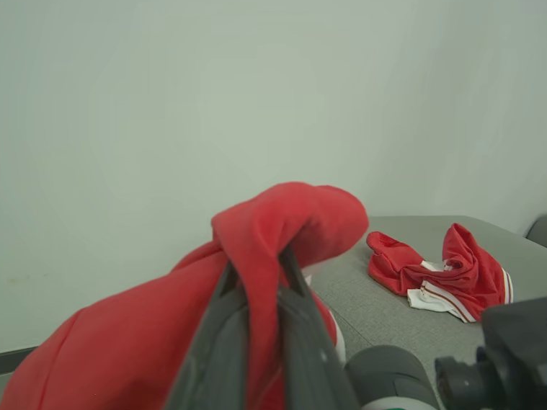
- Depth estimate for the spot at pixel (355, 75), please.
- Approx. 804 mm
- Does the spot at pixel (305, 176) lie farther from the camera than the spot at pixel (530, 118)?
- No
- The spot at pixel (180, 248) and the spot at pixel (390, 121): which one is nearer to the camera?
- The spot at pixel (180, 248)
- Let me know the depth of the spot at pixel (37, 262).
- Approx. 570 mm
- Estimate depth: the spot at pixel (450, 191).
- Approx. 1284 mm
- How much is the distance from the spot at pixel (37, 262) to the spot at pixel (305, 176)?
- Approx. 582 mm
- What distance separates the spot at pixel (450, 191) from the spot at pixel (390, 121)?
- Approx. 516 mm
